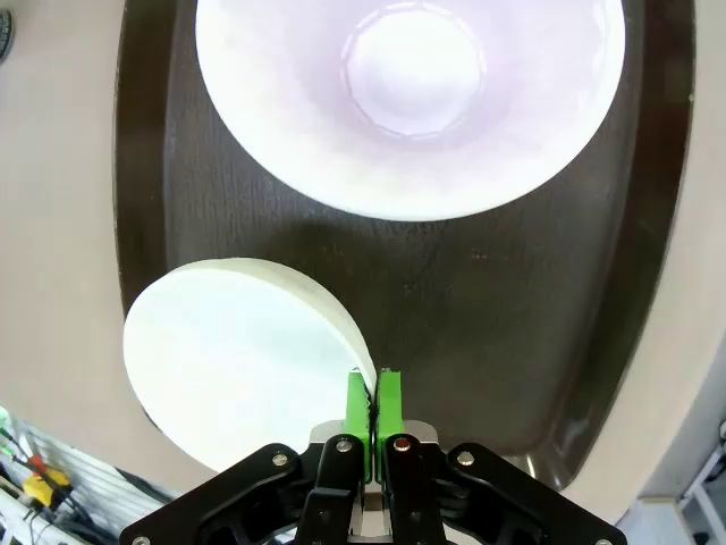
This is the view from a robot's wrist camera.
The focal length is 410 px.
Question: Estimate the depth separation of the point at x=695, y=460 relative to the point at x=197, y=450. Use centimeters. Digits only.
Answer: 107.4

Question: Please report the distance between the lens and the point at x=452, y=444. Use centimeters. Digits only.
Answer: 25.4

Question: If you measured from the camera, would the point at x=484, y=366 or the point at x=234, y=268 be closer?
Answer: point at x=234, y=268

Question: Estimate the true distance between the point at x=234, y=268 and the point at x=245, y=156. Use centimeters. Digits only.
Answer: 7.9

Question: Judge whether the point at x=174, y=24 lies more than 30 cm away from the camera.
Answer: no

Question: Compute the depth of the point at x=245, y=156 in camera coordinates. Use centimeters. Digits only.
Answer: 20.5

